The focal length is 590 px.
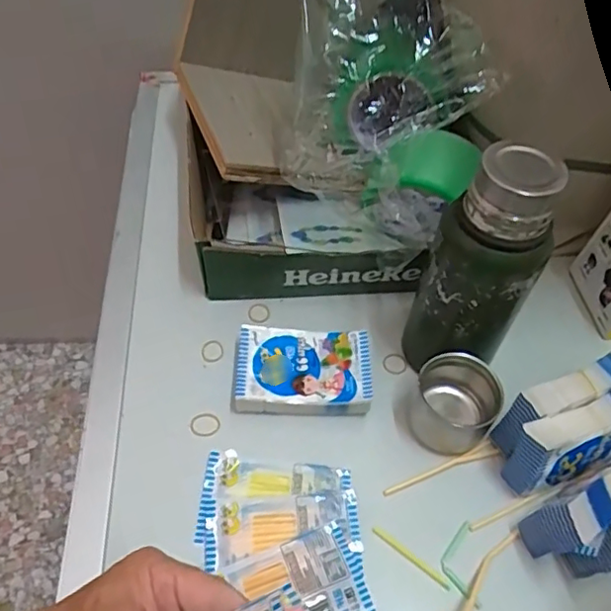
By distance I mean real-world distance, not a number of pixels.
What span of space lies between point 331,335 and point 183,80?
32.4 centimetres

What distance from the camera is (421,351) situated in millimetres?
481

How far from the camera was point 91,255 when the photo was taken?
3.653 feet

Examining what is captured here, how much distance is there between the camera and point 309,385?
1.511 ft

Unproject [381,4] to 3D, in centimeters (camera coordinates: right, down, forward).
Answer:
(6.0, -23.8, 46.6)

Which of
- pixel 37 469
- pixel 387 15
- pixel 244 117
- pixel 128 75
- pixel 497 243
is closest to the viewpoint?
pixel 497 243

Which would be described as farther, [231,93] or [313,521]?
[231,93]

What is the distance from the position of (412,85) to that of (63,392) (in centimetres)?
99.6

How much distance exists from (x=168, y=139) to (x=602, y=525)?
549 mm

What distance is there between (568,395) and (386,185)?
0.196 meters

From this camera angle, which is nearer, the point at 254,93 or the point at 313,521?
the point at 313,521

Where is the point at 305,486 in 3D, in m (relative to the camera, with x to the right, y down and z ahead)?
(0.000, 0.129, 0.420)

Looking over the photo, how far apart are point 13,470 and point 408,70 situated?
40.08 inches

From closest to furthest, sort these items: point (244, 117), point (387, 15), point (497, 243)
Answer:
point (497, 243) < point (387, 15) < point (244, 117)

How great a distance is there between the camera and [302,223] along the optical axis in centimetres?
57.1

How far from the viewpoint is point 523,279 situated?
0.386 meters

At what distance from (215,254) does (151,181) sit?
0.687 ft

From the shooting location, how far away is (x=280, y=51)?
2.181 ft

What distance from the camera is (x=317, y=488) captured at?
1.377 feet

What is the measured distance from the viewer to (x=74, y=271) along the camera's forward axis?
1138 mm

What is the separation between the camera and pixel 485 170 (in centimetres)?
36.0

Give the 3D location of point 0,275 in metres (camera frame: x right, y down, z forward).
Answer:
(-0.587, -0.058, 1.132)

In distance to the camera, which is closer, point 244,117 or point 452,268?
point 452,268
